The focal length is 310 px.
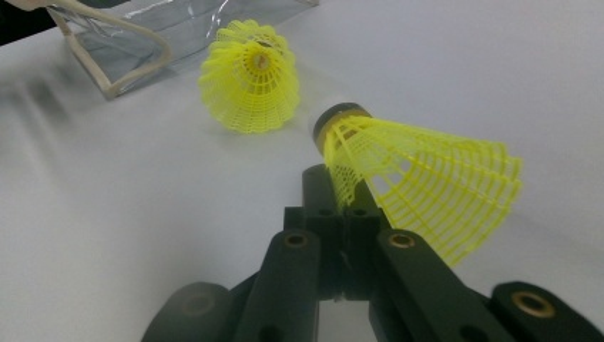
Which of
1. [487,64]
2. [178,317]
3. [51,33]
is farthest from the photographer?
[51,33]

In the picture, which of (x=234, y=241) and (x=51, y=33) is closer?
(x=234, y=241)

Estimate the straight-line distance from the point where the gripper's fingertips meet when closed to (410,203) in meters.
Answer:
0.054

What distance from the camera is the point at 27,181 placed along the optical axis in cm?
22.4

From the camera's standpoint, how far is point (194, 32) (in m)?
0.351

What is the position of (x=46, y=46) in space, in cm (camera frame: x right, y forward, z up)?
(-32.4, 39.0, 15.8)

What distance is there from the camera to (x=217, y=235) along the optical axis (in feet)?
0.551

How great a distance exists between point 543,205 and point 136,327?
206 millimetres

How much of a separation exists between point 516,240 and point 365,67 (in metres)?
0.170

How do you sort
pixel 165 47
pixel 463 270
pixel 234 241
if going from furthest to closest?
pixel 165 47, pixel 234 241, pixel 463 270

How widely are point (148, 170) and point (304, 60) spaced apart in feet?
0.525

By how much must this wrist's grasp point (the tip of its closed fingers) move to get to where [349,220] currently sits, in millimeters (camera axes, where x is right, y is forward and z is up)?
(3, -35, -6)

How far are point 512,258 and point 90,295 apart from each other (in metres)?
0.206

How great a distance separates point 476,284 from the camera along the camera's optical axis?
0.132 metres

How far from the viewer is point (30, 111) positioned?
28.9cm

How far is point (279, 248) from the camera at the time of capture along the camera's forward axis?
0.222 feet

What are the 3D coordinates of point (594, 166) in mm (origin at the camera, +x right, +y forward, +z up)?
(157, 164, 2)

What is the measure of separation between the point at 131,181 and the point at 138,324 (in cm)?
9.8

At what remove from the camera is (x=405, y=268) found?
2.38 inches

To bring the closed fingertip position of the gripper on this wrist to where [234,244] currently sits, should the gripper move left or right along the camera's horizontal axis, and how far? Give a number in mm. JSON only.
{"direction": "left", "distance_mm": 44}

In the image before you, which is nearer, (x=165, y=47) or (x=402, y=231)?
(x=402, y=231)

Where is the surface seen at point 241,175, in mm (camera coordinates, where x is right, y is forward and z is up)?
(-38, 195, -3)

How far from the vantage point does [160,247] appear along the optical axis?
16.9 cm

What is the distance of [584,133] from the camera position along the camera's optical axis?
0.179 meters

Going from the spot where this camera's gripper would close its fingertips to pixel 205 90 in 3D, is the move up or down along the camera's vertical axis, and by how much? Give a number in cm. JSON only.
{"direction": "up", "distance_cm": 6.0}

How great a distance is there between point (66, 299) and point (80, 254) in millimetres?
26

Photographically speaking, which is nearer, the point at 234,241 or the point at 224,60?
the point at 234,241
